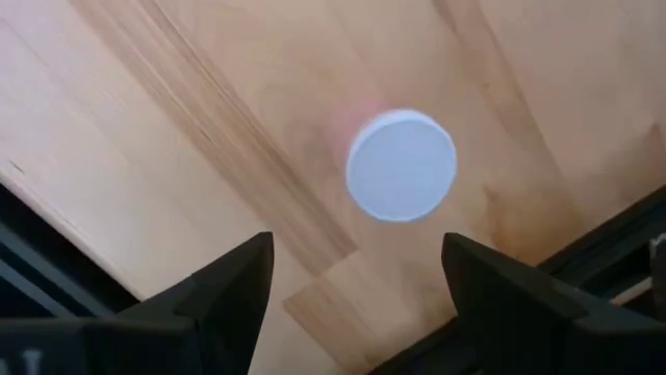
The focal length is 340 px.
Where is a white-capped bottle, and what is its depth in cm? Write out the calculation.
Position in the image: (401, 166)
Endpoints: (346, 166), (456, 166)
Span in pixels = 456 - 346 = 110 px
Physical span ~ 2.6 cm
Distance from the camera = focal length * physical span / span in pixels = 340 * 2.6 / 110 = 8.0 cm
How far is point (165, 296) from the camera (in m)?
0.06
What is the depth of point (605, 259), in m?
0.15
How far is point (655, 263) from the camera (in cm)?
13.5
